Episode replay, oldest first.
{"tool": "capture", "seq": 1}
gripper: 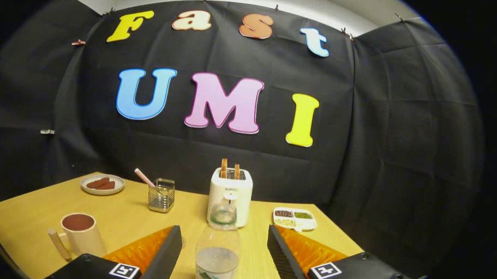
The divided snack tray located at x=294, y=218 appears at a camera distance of 54.1 cm.
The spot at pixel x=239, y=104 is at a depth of 79.1 cm.
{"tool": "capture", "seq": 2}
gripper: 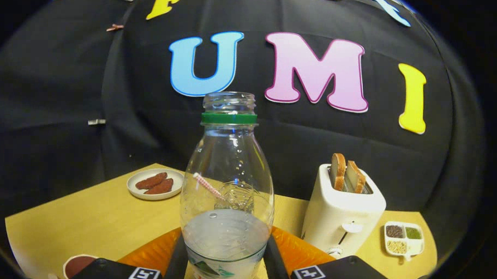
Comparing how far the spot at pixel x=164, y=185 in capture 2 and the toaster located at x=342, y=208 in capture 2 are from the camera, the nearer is the toaster located at x=342, y=208 in capture 2.
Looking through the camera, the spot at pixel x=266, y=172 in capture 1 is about 80.1 cm away.
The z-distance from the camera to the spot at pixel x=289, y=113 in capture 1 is 83.0 cm.
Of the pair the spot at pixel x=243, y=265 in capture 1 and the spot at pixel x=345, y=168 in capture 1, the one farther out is the spot at pixel x=345, y=168 in capture 1.
